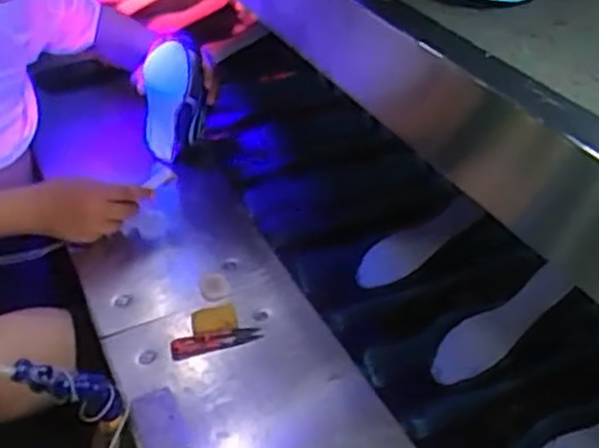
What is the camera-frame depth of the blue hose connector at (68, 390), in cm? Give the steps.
Edge pixels: (19, 360), (120, 417)
True size parallel to the image plane ≈ 10.9 cm
Size in pixels = √((120 - 19)² + (417 - 360)²) = 116 px
Focal length ≈ 730 px
Distance from the camera = focal length · true size / size in pixels = 730 · 10.9 / 116 = 68.6 cm
